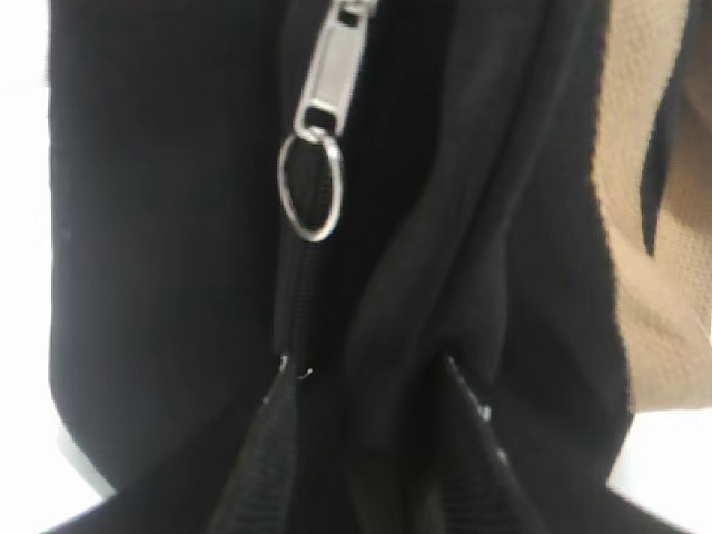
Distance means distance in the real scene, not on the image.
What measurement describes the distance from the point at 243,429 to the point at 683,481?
0.180 metres

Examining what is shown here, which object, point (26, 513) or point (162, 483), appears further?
point (26, 513)

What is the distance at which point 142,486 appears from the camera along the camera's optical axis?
71 mm

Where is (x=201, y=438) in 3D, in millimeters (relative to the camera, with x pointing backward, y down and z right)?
(-84, 29, -23)

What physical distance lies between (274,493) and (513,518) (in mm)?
44

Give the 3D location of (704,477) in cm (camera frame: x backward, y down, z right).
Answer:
(-19.6, 8.2, 12.4)

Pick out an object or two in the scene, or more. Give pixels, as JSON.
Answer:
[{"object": "silver zipper", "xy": [327, 83]}, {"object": "tan strap", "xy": [624, 172]}, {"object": "bag", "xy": [145, 223]}]

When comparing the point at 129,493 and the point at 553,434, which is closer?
the point at 129,493

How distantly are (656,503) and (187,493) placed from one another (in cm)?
17.9

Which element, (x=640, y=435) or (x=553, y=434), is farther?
(x=640, y=435)

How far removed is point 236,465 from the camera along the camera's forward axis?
0.076 m

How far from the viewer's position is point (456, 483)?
0.098 m

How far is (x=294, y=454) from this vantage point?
11.2cm

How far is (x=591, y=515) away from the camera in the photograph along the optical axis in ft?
0.211

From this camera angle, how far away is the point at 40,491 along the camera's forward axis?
163mm

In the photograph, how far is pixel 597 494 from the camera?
7.0 cm

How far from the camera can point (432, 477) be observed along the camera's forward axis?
0.385 ft

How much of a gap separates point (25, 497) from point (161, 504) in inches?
5.01
